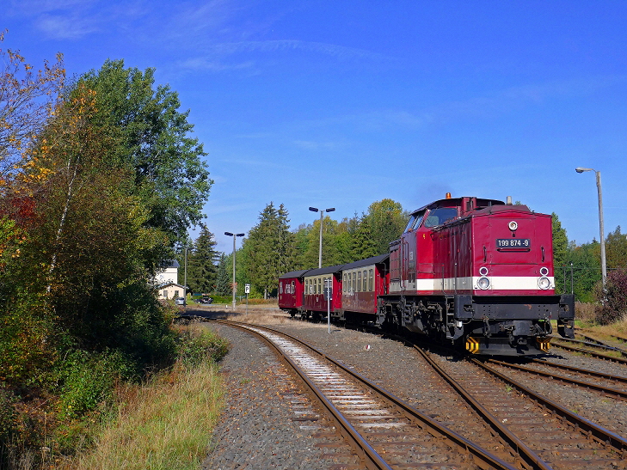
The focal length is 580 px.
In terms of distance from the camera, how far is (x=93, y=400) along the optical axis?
11.9m

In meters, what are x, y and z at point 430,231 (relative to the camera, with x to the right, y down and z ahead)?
(3.43, -0.10, 16.79)

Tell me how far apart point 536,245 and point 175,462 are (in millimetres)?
9984

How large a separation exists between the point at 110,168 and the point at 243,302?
64043mm

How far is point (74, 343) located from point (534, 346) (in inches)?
422

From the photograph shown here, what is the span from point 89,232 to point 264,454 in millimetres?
7332

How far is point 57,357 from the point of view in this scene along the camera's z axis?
1226cm

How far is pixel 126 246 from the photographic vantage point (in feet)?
46.9

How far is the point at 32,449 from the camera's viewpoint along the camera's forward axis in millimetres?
9523

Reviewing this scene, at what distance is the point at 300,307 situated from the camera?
38160 mm

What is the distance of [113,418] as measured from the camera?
37.0 ft

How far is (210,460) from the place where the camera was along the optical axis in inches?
275

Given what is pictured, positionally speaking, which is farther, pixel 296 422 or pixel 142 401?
pixel 142 401

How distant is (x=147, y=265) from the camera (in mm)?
24947

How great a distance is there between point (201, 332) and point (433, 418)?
56.4 ft

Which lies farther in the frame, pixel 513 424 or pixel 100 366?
pixel 100 366

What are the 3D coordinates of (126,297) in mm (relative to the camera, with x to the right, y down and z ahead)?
(-5420, 1827, 16883)

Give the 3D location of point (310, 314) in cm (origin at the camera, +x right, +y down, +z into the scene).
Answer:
(-16, 510, 3711)

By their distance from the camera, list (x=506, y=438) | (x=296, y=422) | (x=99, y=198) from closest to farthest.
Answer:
1. (x=506, y=438)
2. (x=296, y=422)
3. (x=99, y=198)

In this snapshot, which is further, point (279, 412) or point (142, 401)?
point (142, 401)

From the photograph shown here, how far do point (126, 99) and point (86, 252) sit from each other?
20.2 m

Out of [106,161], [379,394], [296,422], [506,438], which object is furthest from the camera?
[106,161]

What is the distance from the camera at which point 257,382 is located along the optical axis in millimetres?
12473
